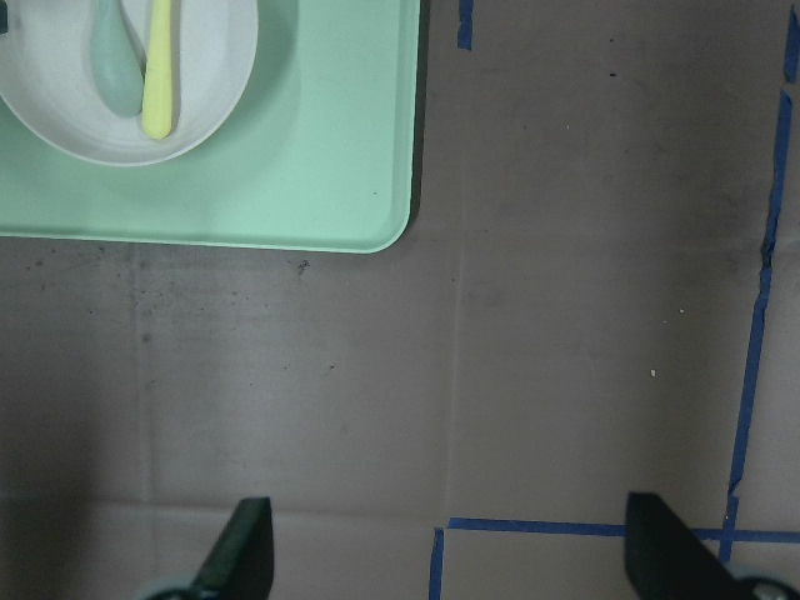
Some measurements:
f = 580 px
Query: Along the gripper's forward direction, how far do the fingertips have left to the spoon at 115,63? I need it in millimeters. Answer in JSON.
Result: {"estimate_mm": 276}
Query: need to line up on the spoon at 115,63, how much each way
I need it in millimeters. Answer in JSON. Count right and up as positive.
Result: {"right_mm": -221, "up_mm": 202}
